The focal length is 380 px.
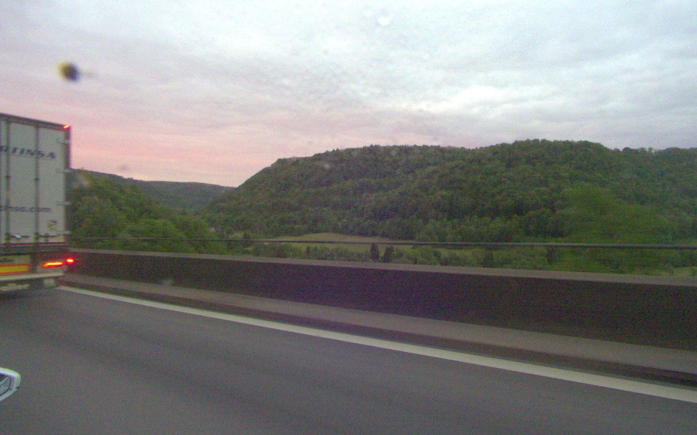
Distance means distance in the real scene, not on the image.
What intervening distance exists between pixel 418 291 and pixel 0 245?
8.33m

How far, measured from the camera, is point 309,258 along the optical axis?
7.15 meters

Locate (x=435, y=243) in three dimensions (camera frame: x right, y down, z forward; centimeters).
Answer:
(133, 39, 579)

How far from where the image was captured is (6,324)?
6277mm

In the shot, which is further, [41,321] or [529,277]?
[41,321]

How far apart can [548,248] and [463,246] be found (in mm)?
1122

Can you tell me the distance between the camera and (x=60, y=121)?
867 cm

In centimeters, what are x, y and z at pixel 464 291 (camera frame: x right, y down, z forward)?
(164, 101, 536)

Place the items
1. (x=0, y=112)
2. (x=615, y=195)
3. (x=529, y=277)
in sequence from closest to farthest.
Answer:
(x=529, y=277) < (x=0, y=112) < (x=615, y=195)

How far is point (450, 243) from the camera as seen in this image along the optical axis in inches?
223

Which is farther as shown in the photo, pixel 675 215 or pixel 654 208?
pixel 654 208

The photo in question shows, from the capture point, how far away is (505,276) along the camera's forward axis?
5066 millimetres

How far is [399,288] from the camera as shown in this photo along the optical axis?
5.93 meters

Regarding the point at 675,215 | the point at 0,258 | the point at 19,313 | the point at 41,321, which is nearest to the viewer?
the point at 41,321

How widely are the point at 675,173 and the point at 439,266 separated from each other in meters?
24.1

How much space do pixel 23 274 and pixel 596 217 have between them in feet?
108

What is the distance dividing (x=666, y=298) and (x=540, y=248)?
4.58 feet

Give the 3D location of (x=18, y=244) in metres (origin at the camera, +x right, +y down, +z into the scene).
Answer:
(-6.77, 0.54, 8.03)

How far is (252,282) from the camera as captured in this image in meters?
7.74

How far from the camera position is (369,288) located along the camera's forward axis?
622 cm

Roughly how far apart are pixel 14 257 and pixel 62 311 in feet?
13.7

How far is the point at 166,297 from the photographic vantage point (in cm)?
824

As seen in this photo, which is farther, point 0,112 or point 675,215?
point 675,215
